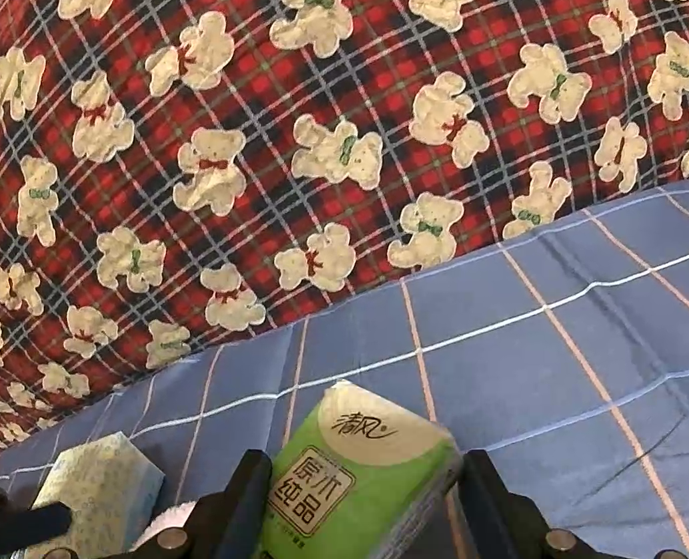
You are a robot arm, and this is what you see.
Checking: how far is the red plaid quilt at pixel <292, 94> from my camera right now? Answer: Estimated at 11.3 inches.
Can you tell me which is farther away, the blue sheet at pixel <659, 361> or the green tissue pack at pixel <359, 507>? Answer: The blue sheet lies farther out.
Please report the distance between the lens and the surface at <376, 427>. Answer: That's 4.3 inches.
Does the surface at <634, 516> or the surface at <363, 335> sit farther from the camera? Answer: Probably the surface at <363, 335>.
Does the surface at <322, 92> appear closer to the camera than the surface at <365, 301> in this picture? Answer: Yes.
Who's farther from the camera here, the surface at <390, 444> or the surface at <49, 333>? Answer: It would be the surface at <49, 333>.
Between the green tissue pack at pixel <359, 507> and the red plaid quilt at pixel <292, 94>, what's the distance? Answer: Approximately 11.1 inches.
